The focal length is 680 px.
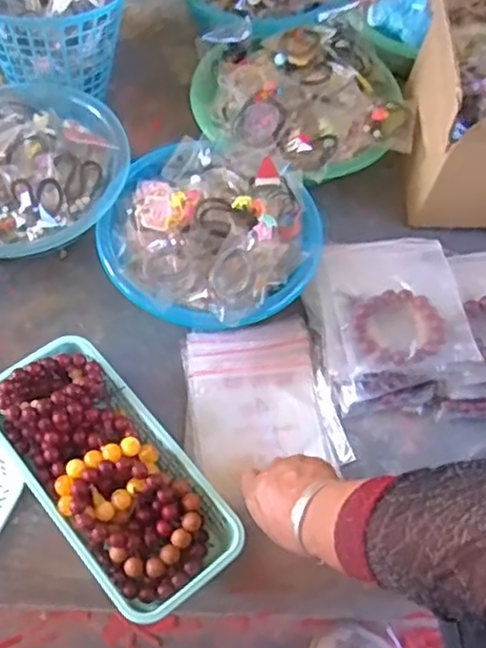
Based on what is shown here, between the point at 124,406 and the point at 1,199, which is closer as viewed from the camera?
the point at 124,406

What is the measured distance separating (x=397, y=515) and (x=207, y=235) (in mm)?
346

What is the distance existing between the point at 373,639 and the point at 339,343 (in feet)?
1.10

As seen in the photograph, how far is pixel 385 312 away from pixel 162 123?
0.38 meters

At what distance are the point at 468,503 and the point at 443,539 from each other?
2.5 centimetres

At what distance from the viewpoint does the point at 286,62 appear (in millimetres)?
821

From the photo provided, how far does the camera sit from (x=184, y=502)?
587 mm

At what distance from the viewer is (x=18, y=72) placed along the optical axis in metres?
0.78

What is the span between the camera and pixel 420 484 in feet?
1.49

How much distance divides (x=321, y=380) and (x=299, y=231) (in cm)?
15.4

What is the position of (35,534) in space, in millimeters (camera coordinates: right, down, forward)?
(-198, 201, 617)

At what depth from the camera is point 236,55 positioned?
0.86m

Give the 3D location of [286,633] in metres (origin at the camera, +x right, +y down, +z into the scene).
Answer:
(0.048, 0.352, 0.760)

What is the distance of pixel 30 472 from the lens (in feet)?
1.91

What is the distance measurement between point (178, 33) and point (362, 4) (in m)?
0.25

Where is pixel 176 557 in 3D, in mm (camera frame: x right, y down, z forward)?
(-57, 200, 566)

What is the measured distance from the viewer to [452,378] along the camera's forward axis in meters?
0.66

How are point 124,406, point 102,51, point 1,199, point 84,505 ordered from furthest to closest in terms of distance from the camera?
1. point 102,51
2. point 1,199
3. point 124,406
4. point 84,505

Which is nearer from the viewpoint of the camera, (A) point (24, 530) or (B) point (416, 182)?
(A) point (24, 530)

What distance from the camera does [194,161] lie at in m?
0.74

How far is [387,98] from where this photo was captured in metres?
0.85

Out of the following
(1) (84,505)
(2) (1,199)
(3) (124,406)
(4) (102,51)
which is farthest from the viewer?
(4) (102,51)
